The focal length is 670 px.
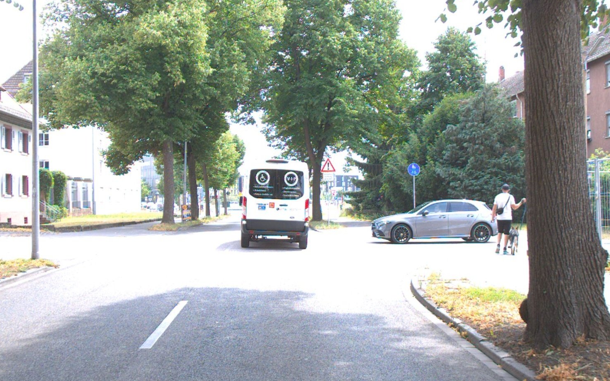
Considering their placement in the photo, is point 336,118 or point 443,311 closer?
point 443,311

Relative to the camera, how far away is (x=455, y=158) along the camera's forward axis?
117ft

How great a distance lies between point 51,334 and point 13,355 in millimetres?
1062

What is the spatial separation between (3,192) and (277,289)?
1516 inches

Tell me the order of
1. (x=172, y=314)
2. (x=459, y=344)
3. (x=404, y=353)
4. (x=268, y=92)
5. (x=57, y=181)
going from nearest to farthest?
(x=404, y=353) < (x=459, y=344) < (x=172, y=314) < (x=268, y=92) < (x=57, y=181)

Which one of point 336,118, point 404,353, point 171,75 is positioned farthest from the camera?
point 336,118

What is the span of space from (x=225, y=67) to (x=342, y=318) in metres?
27.0

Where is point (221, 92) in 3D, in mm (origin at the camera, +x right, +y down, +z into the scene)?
(-4748, -5300, 37743)

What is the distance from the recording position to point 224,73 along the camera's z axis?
110ft

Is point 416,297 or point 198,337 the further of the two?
point 416,297

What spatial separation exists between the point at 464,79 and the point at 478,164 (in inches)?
493

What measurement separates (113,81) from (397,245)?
16.0 m

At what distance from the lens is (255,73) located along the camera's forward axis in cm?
3812

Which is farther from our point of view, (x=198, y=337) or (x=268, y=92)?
(x=268, y=92)

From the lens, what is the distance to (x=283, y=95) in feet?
157

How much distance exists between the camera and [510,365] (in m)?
6.20

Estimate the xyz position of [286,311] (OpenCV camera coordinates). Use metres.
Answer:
(-0.25, 1.54, 8.98)

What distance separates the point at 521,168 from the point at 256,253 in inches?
799

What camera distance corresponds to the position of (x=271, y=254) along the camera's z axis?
57.9 ft

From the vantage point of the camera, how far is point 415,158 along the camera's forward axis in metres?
37.0

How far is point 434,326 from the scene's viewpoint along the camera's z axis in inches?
320

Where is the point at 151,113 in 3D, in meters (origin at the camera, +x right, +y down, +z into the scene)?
(-7.67, -3.67, 33.14)

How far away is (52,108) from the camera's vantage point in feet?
117
